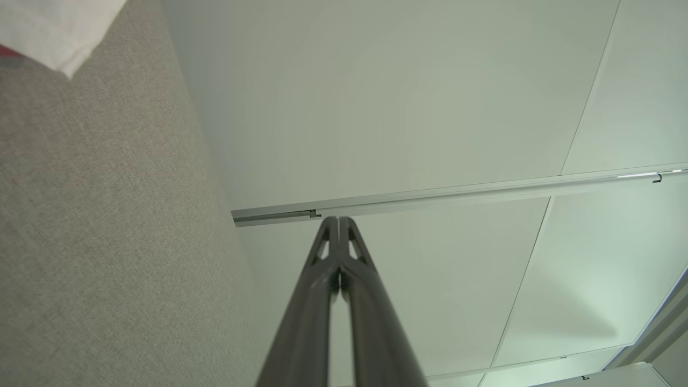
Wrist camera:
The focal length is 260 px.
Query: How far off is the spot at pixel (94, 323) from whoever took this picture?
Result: Roughly 16.1 centimeters from the viewpoint.
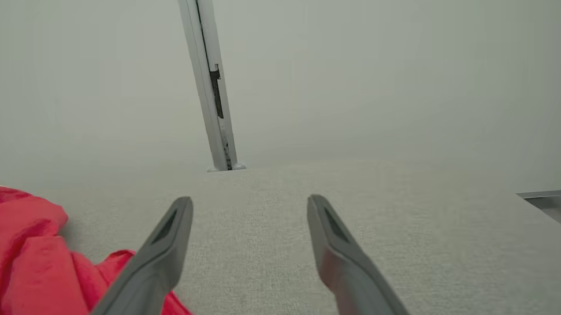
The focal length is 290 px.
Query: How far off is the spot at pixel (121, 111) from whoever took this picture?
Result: Roughly 68.5 centimeters from the viewpoint.
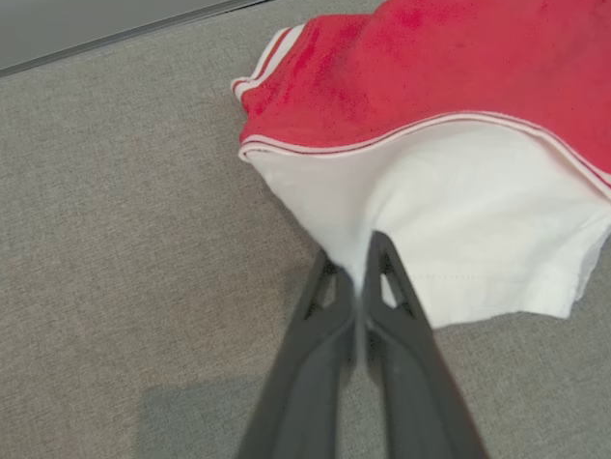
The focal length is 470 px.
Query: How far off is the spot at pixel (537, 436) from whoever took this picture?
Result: Roughly 24.2 centimeters from the viewpoint.
